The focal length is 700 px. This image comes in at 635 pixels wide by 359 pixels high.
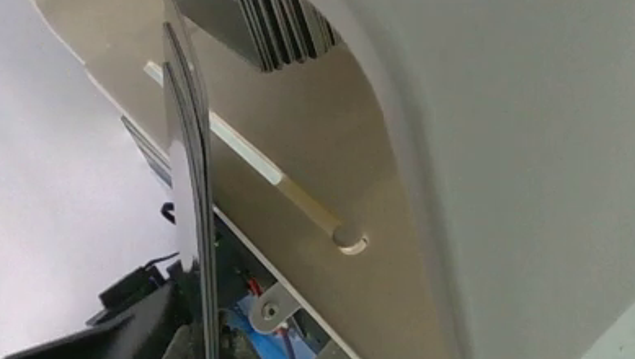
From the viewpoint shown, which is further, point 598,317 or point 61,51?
point 61,51

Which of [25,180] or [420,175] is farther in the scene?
[25,180]

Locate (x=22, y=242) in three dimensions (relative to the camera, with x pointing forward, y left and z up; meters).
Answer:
(0.837, 0.371, -0.077)

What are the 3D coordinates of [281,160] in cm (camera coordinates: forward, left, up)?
(17.9, 1.0, 0.4)

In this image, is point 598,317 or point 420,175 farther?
point 598,317

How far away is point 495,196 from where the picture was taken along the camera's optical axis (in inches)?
2.88

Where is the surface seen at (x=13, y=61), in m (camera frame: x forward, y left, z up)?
(0.756, 0.337, 0.132)

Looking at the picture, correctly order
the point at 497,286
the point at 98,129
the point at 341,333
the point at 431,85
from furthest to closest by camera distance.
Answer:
the point at 98,129 → the point at 341,333 → the point at 497,286 → the point at 431,85

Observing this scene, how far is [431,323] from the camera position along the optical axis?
5.28 inches

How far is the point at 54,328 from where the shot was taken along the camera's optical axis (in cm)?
90.7

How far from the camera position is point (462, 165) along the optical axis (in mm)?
67

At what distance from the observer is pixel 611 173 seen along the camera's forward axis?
9.0 cm

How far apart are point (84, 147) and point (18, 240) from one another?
14.4cm

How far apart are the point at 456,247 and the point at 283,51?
102 mm

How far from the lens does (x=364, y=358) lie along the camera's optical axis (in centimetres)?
13.4

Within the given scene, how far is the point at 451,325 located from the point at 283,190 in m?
0.095

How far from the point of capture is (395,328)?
0.136 meters

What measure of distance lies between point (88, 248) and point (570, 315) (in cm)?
86.6

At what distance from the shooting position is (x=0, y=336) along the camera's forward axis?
2.835 ft

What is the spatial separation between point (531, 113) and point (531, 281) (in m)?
0.024

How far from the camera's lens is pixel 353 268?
150 mm

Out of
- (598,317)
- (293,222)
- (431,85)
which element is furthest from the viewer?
(293,222)

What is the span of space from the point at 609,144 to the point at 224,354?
0.067 metres
